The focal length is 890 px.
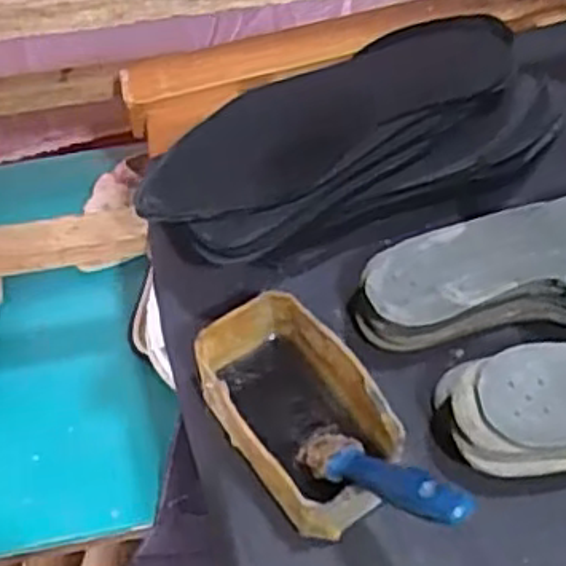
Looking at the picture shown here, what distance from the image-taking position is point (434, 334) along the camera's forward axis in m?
0.555

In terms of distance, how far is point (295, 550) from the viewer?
0.518 metres

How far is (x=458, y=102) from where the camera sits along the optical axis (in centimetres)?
55.1

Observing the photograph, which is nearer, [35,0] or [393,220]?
[35,0]

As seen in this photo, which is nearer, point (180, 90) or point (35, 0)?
point (35, 0)

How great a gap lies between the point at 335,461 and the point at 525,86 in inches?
11.47

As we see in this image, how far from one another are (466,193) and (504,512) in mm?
229

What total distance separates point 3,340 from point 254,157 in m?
0.448

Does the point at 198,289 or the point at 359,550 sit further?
the point at 198,289

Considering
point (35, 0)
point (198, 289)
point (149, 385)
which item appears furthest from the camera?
point (149, 385)

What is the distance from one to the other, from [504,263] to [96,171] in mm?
551

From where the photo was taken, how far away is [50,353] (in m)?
0.883

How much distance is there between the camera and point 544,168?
26.69 inches

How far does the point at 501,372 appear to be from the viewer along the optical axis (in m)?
0.498

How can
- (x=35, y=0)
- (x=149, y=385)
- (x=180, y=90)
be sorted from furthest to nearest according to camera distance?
(x=149, y=385)
(x=180, y=90)
(x=35, y=0)

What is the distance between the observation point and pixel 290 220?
1.736 ft

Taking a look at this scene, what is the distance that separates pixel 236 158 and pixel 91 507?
397 mm

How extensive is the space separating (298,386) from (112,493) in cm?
19.8

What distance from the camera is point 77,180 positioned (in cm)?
95.6

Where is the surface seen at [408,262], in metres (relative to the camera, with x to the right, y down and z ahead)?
(0.076, -0.013, 0.537)

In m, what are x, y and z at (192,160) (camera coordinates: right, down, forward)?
(-0.055, -0.075, 0.543)

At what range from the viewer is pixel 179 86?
69.8cm

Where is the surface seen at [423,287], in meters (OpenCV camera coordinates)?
(0.083, 0.002, 0.525)
